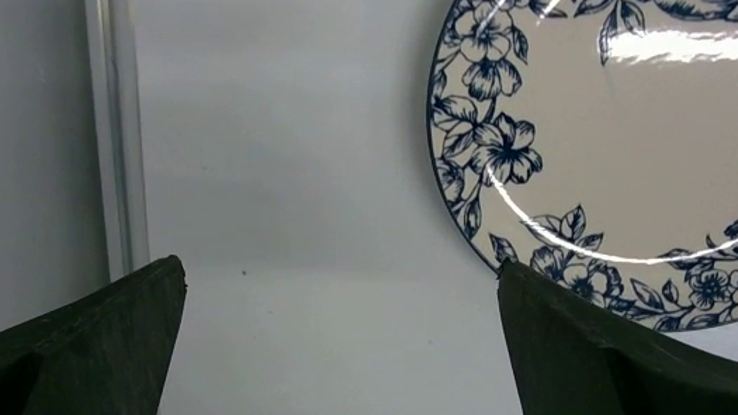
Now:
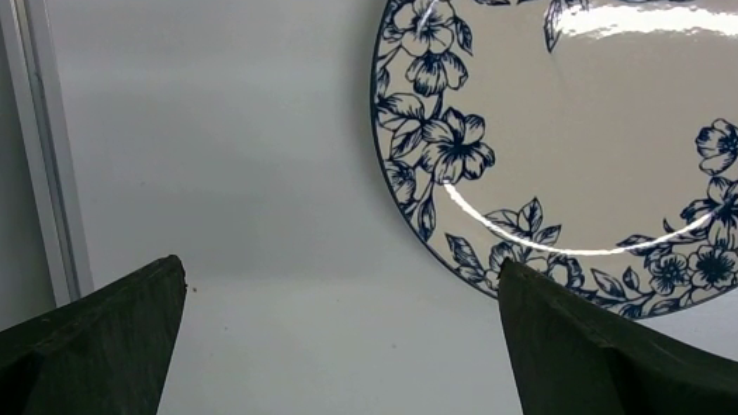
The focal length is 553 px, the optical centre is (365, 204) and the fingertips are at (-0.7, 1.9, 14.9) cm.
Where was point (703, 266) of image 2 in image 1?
out of view
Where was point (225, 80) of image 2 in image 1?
[289, 78]
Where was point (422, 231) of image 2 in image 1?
[467, 229]
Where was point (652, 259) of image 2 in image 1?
[693, 274]
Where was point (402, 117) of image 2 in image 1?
[456, 119]
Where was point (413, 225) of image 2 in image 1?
[459, 223]
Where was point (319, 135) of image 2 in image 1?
[375, 133]
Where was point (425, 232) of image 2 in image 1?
[470, 231]
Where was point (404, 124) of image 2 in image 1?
[457, 125]
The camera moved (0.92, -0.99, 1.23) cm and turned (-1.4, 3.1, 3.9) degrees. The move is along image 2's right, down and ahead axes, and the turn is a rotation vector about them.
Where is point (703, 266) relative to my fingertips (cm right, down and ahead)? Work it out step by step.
In image 1: out of view, so can't triangulate
Depth ≈ 26.2 cm
Right of the camera ≈ 16.2 cm
Down from the camera ≈ 3.0 cm
Offset = (right, down, depth) − fingertips = (16.2, 3.0, 26.2) − (-0.7, 1.9, 14.9) = (16.9, 1.1, 11.3) cm
Between the fingers? no
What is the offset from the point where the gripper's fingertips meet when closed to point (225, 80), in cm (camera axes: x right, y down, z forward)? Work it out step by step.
In image 1: (289, 78)
Lens distortion: small
With the camera's turn undone = (289, 78) rotated by (1.4, -3.1, -3.9) degrees = (249, 69)
Disparity in x = 249 − 225 = 24 px
Pixels from centre = 249 − 365 = -116 px
Depth = (focal length × move right − pixels from centre × move ahead) / disparity = (553 × 0.92 − (-116) × 1.23) / 24 = (508.76 − (-142.68)) / 24 = 651.44 / 24 = 27.1 cm
Right of the camera = (x − centre x) × depth / focal length = (225 − 365) × 27.1 / 553 = -6.9 cm
Down from the camera = (y − centre y) × depth / focal length = (80 − 204) × 27.1 / 553 = -6.1 cm
Offset = (right, down, depth) − fingertips = (-6.9, -6.1, 27.1) − (-0.7, 1.9, 14.9) = (-6.2, -8.0, 12.2) cm
Between the fingers? no
